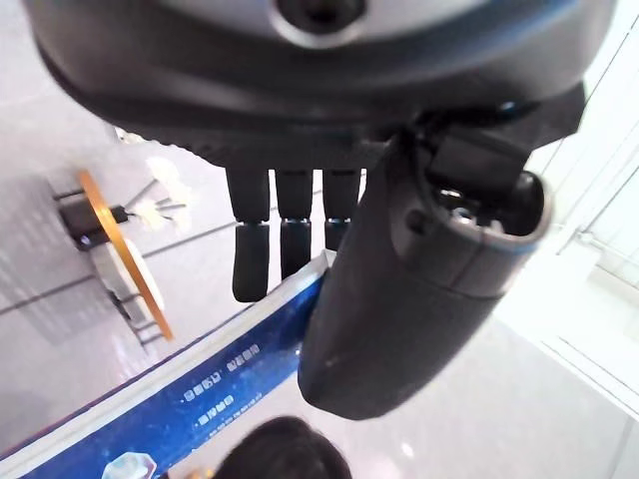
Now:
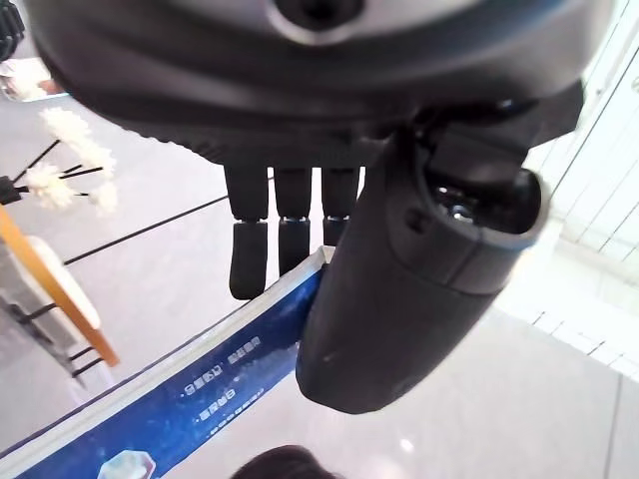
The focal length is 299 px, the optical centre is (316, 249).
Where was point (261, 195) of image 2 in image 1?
on the gripper
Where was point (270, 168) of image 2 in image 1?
on the gripper
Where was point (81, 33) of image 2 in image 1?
on the gripper
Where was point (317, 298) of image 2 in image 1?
on the gripper
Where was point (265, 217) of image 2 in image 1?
on the gripper
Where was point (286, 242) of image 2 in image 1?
on the gripper
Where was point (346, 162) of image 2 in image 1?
on the gripper
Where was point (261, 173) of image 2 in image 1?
on the gripper
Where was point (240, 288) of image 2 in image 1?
on the gripper
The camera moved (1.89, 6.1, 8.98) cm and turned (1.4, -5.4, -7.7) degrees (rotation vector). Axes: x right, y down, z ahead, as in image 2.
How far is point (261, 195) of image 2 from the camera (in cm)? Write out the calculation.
Match in image 1: it moves with the camera, so can't triangulate
Depth ≈ 5.8 cm
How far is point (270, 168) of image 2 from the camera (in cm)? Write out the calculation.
Match in image 1: it moves with the camera, so can't triangulate
Depth ≈ 6.3 cm
